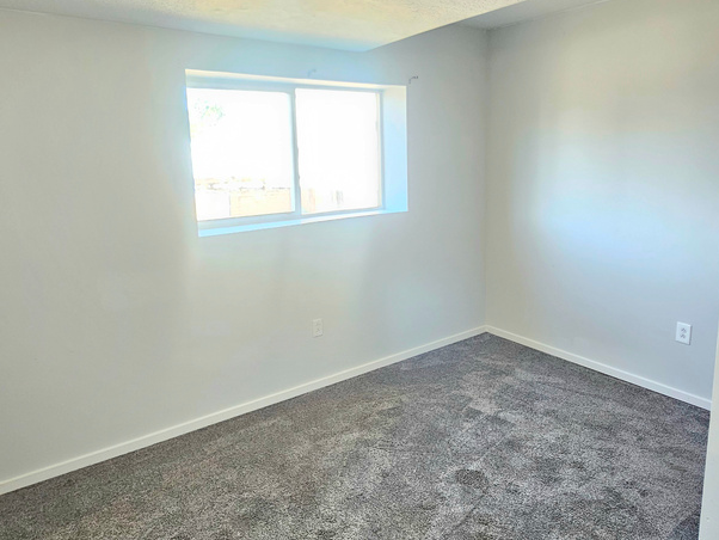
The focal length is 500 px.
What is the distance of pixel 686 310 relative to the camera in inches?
108

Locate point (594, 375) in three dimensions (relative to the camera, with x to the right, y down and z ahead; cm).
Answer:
(154, 67, 323)

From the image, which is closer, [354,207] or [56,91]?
[56,91]

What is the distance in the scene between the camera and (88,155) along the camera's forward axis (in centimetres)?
233

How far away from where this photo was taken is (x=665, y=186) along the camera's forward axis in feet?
8.86

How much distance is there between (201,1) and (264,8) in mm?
263

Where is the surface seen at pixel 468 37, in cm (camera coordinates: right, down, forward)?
(80, -169, 341)

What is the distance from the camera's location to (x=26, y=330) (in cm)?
233

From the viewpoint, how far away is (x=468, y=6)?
2108 millimetres

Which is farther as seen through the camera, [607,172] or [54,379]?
[607,172]

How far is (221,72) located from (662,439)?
2.96 m

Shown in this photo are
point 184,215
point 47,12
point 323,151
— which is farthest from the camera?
point 323,151

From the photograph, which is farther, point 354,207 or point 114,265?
point 354,207

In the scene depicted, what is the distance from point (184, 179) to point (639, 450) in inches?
104

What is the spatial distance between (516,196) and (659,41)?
1.33 m

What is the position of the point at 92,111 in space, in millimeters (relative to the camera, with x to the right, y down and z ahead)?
(-1226, -746, 2300)

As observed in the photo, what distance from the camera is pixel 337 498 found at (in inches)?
87.8

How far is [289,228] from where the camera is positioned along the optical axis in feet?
9.66

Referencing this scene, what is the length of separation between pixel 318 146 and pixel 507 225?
5.06ft

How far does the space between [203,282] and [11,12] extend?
4.79 feet

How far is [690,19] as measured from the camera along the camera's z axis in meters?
2.42

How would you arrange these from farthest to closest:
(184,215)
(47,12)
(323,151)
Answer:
(323,151)
(184,215)
(47,12)

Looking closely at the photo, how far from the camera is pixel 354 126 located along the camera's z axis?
11.0 feet
